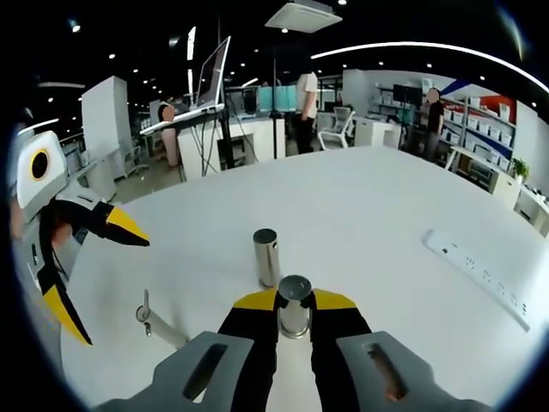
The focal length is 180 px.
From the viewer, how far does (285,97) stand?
4.866ft

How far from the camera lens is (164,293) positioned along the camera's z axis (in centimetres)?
15.8

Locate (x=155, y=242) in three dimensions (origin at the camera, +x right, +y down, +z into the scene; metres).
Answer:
(-0.183, 0.054, 0.233)

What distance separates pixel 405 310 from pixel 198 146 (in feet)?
6.141

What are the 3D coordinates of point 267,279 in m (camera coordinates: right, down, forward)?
(-0.007, 0.068, 0.160)

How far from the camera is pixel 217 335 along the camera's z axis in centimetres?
5.5

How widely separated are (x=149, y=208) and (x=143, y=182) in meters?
3.081

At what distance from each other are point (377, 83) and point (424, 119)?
74.04 inches

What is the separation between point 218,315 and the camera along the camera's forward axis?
0.468 ft

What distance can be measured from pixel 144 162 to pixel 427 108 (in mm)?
7315

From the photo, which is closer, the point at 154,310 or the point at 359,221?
the point at 154,310

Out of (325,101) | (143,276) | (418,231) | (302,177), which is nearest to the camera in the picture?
(143,276)

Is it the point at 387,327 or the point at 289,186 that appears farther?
the point at 289,186

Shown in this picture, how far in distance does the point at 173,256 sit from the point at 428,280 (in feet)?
1.056

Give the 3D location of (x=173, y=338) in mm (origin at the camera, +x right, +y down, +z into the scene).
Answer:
(-81, 102, 98)

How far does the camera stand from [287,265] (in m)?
0.195

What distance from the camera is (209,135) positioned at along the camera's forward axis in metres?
1.638

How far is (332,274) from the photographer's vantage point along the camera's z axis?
178 mm

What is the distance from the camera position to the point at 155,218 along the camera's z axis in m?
0.288

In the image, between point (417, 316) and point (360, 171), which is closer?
point (417, 316)

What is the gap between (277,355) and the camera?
0.109m

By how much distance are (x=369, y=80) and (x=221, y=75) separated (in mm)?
6017

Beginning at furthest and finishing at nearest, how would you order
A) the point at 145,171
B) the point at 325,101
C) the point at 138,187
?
1. the point at 325,101
2. the point at 145,171
3. the point at 138,187
